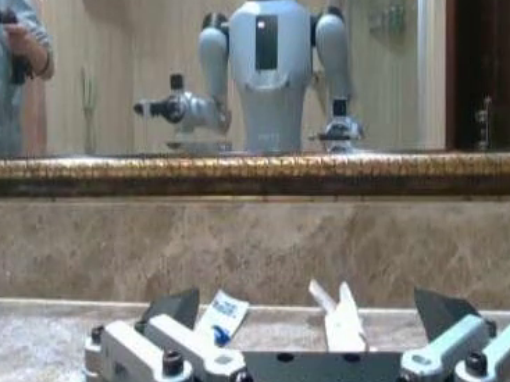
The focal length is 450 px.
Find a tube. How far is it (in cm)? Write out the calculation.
Location: (228, 314)
Edge pixels: (207, 306), (238, 327)
Size in the image = √((238 − 207)² + (327 − 306)²) = 37 px
Actual size ≈ 5.2 cm
Depth = focal length × actual size / size in the image = 450 × 5.2 / 37 = 63.2 cm
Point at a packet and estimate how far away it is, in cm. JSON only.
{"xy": [338, 320], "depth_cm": 58.4}
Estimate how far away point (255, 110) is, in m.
1.53
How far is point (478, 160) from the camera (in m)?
0.64
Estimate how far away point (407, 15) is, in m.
2.32
